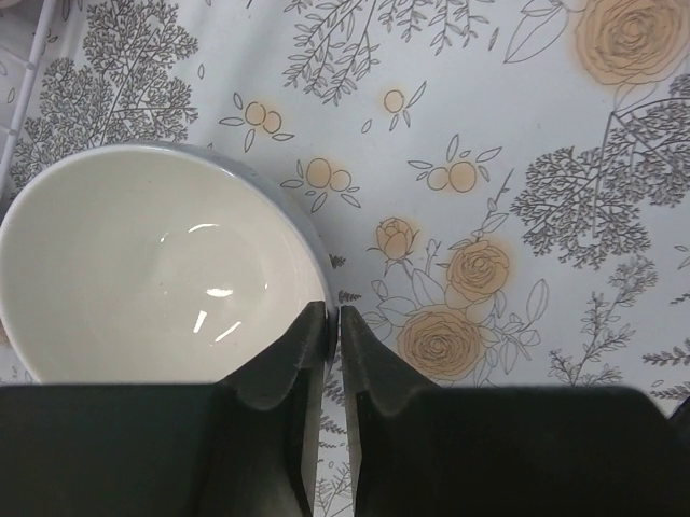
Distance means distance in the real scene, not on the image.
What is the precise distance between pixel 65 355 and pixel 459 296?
16.7cm

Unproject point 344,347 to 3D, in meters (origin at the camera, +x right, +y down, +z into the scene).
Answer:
(0.002, 0.023, 0.116)

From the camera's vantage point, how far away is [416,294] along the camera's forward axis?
0.645 feet

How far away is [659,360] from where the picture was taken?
190mm

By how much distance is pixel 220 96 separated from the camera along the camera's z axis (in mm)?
180

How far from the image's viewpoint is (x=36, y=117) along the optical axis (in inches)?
7.66

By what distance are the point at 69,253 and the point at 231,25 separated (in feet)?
0.363

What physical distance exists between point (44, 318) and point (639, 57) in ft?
0.792

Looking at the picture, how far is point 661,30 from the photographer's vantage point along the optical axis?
0.150 meters

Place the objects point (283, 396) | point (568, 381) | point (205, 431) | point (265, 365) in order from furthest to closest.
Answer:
point (568, 381) → point (265, 365) → point (283, 396) → point (205, 431)

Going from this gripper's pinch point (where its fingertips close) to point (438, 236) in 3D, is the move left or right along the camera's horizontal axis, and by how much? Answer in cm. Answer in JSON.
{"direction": "right", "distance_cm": 4.6}

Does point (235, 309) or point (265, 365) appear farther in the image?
point (235, 309)

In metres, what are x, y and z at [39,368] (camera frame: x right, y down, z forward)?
(-0.110, 0.039, 0.155)

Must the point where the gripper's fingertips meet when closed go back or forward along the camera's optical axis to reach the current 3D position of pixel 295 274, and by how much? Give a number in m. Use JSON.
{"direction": "forward", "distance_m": 0.033}

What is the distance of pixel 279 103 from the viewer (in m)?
0.177

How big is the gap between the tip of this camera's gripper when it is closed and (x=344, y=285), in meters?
0.052

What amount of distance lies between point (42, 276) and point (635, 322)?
0.802 feet

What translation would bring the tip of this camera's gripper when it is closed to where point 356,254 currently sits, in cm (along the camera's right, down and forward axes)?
(1.0, -2.2, 4.5)

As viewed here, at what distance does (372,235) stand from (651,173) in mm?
114

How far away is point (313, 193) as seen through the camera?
0.616 ft

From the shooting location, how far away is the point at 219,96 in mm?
180

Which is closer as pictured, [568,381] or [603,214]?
[603,214]

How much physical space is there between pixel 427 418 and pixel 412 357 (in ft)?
0.573

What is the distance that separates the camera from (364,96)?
172 millimetres

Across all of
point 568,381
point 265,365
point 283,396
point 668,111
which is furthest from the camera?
point 568,381

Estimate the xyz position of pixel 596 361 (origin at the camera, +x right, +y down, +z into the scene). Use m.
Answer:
(0.121, 0.046, 0.195)
